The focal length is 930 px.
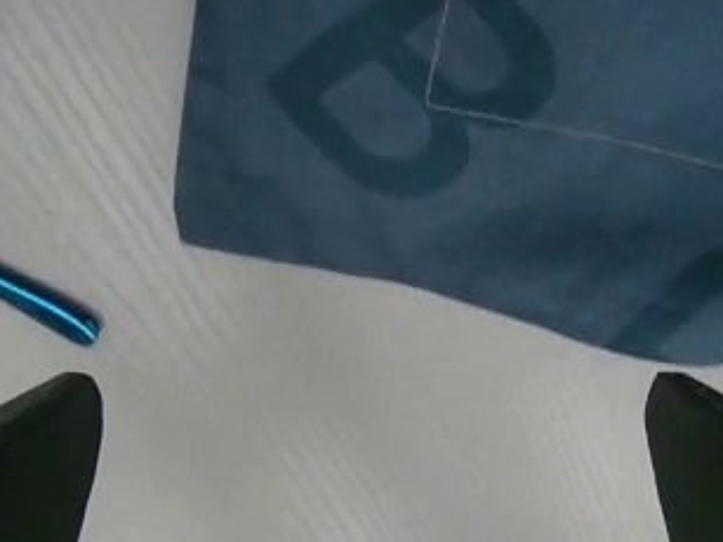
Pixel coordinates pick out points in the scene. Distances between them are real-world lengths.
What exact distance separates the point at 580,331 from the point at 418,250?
4.8cm

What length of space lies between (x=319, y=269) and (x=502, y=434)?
0.07m

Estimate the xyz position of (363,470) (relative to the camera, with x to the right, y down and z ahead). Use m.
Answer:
(0.001, 0.059, 0.274)

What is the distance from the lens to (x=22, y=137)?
22.2 centimetres

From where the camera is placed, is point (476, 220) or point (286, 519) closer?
point (476, 220)

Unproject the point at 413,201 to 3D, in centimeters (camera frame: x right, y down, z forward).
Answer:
(1.2, -1.7, 22.0)

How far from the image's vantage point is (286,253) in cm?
23.2

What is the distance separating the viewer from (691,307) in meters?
0.23

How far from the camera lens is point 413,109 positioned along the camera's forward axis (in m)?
0.21

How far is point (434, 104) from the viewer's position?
205 millimetres

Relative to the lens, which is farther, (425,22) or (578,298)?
(578,298)

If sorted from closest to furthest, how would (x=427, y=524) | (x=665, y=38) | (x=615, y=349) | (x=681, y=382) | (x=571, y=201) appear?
(x=681, y=382) → (x=665, y=38) → (x=571, y=201) → (x=615, y=349) → (x=427, y=524)

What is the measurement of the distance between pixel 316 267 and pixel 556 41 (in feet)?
0.27

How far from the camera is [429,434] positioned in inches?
10.36

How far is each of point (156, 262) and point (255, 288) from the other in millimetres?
26

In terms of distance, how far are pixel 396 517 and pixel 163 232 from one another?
117 mm

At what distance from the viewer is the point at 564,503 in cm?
27.4

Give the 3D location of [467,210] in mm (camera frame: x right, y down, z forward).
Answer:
(25, -14, 219)

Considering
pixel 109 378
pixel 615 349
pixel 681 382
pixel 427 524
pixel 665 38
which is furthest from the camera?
pixel 427 524

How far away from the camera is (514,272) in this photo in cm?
22.8

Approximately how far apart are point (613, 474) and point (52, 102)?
0.18 metres

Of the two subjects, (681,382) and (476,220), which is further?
(476,220)

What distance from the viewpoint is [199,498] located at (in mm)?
290
